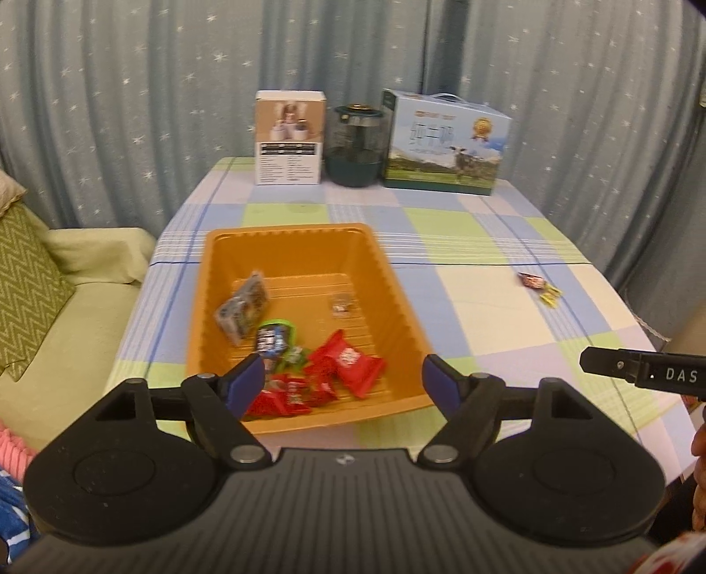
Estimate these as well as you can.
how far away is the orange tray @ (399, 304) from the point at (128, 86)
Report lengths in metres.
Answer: Estimated: 0.874 metres.
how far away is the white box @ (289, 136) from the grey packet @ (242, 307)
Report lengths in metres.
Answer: Estimated: 0.407 metres.
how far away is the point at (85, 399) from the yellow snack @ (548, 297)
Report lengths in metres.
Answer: Estimated: 0.964 metres.
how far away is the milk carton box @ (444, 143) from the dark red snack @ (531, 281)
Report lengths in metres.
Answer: Estimated: 0.353 metres.
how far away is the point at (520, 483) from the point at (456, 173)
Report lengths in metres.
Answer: Estimated: 0.737 metres.
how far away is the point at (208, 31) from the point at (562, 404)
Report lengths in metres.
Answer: Estimated: 0.923 metres.
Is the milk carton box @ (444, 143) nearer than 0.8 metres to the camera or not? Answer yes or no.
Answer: Yes.
